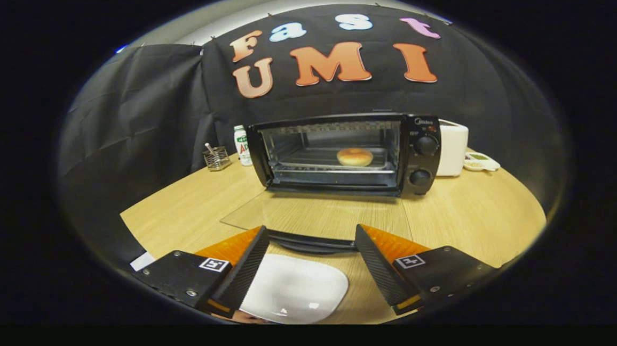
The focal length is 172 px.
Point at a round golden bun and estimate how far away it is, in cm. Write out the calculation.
Position in the image: (355, 156)
Opposite edges: (337, 156), (373, 158)
Apparent size = sqrt((373 - 337)**2 + (158 - 156)**2) = 36 px
Real size ~ 7.4 cm
Distance from the camera = focal length * real size / apparent size = 172 * 7.4 / 36 = 35.4 cm
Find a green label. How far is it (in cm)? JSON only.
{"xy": [241, 144], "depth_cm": 64.9}
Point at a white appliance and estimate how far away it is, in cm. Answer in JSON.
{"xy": [452, 149], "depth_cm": 30.2}
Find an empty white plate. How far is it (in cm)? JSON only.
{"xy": [295, 289], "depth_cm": 15.0}
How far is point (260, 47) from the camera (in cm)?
72.7
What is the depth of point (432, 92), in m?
0.57
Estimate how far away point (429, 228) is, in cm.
20.8
